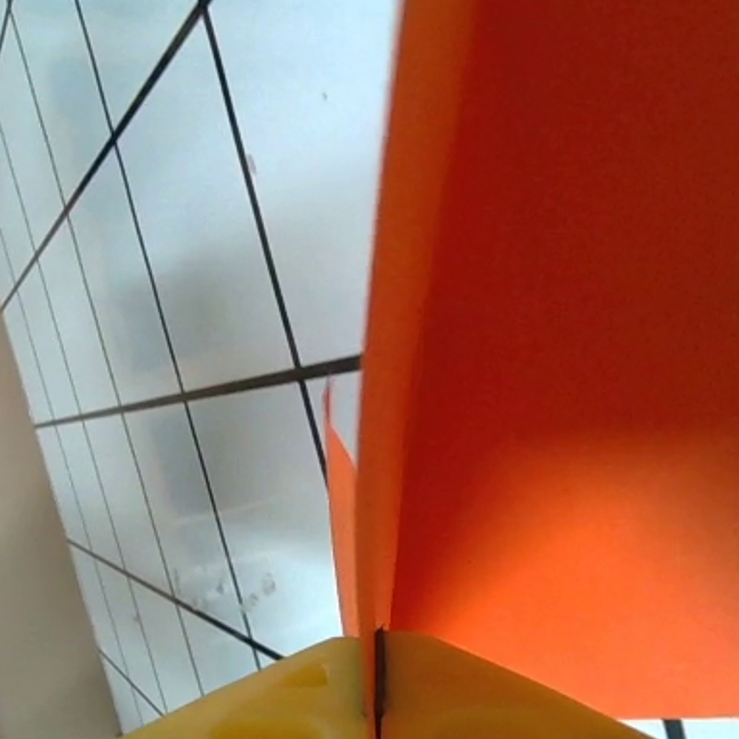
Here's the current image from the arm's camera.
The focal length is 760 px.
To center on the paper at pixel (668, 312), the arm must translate right.
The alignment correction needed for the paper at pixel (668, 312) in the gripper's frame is 4.0 centimetres right and 3.6 centimetres up.
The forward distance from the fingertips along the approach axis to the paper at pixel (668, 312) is 3.0 centimetres.
